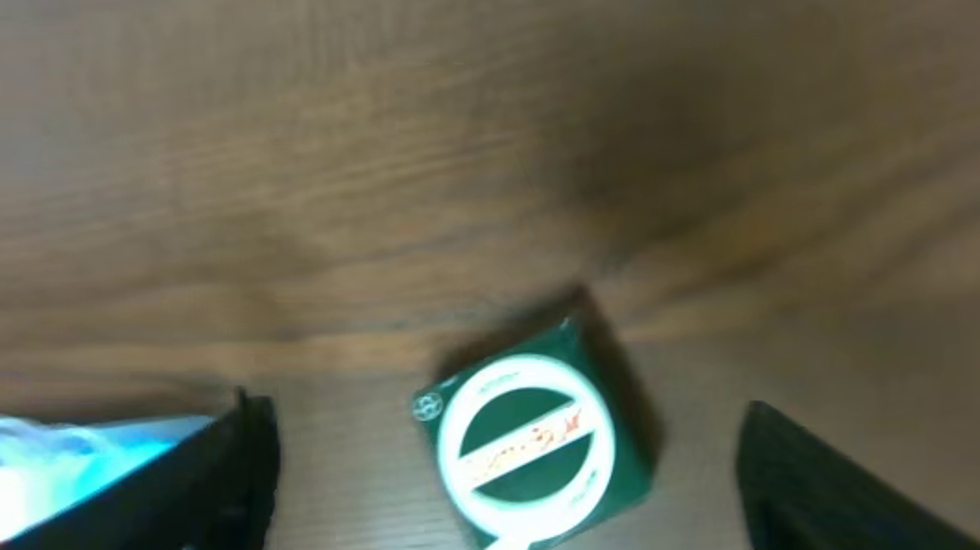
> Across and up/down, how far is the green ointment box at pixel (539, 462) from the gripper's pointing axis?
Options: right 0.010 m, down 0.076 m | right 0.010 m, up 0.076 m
right 0.010 m, down 0.076 m
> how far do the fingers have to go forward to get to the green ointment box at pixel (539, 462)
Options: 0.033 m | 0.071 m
0.071 m
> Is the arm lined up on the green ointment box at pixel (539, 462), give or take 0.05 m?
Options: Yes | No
No
